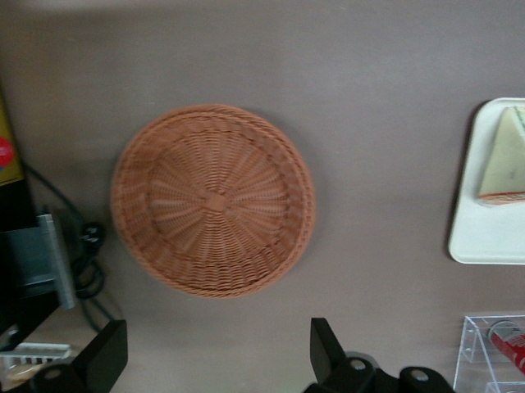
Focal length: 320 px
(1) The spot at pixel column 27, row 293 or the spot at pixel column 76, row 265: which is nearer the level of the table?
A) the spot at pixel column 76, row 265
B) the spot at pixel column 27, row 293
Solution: A
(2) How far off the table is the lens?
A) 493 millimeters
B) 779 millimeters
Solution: A
